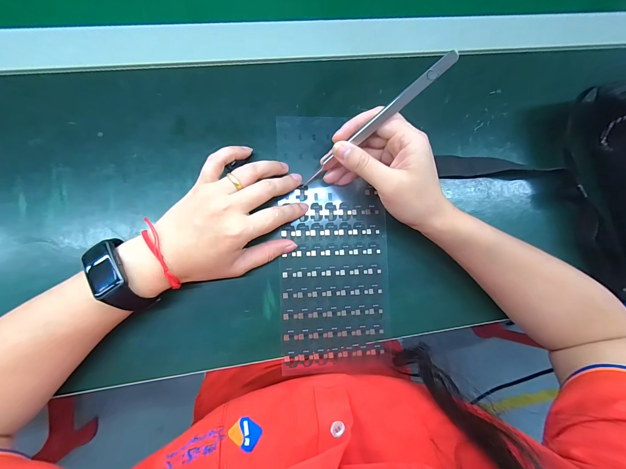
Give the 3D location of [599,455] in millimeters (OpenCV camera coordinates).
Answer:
(186, 143, 188)

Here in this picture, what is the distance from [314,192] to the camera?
30.0cm

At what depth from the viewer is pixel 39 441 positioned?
0.714m

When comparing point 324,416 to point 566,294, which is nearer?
point 324,416

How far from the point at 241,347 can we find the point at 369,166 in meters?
0.212

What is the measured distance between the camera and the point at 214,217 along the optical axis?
0.755ft

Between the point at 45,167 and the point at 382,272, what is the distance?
0.341m

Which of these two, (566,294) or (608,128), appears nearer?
(566,294)

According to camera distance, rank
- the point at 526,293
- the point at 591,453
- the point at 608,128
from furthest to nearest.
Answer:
the point at 608,128 > the point at 526,293 > the point at 591,453

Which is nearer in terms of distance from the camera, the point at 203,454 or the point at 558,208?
the point at 203,454

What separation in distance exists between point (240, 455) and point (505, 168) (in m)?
0.369

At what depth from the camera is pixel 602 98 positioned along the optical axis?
289mm

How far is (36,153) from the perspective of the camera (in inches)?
10.66

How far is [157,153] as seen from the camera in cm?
27.8

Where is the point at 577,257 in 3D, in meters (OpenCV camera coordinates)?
(0.303, 0.026, 0.332)

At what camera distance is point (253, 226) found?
24.1cm

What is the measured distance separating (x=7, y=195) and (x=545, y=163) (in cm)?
55.4

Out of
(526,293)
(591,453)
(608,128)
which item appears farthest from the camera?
(608,128)

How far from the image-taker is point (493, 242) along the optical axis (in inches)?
10.38

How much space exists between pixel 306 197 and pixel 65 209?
0.744 feet

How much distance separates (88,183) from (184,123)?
0.349ft

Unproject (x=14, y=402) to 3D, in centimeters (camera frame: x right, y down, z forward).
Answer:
(-22.3, 12.5, 21.6)

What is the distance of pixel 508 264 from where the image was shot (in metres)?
0.261
